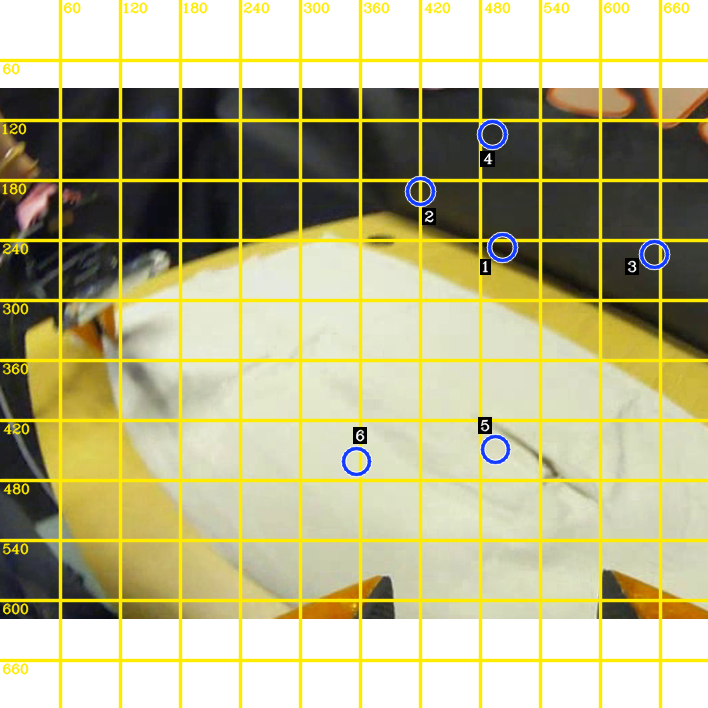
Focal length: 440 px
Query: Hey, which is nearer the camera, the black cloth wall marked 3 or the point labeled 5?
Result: The point labeled 5.
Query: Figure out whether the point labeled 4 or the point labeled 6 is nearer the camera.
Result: The point labeled 6.
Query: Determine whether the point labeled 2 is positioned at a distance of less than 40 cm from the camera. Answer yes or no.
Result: No.
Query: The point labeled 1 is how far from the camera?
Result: 64.5 cm.
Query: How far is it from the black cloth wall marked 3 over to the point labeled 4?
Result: 29.9 cm.
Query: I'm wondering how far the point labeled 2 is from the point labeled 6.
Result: 55.1 cm.
